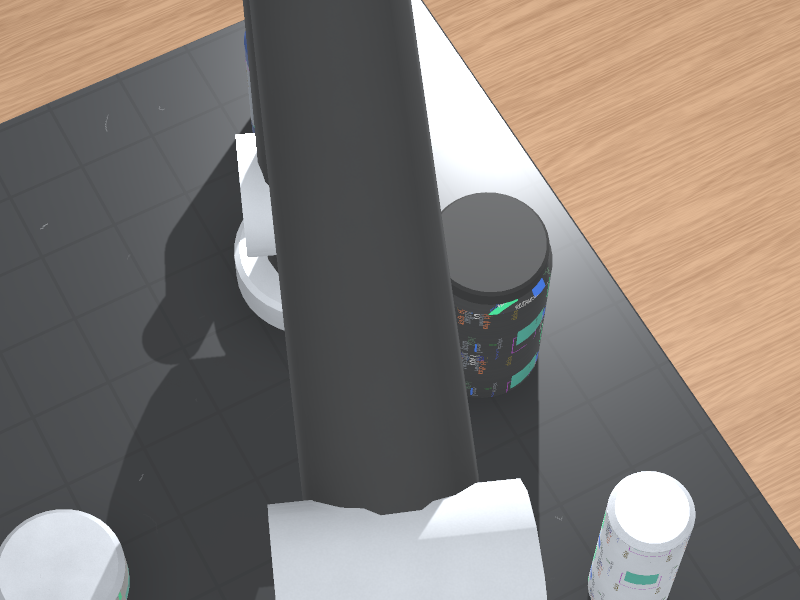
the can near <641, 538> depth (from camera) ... 1.19 m.
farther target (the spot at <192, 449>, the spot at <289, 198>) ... The spot at <192, 449>.
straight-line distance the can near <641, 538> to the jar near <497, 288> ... 0.18 m.
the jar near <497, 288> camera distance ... 1.26 m.
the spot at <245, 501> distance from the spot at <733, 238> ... 1.27 m.
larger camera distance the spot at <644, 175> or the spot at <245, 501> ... The spot at <644, 175>.
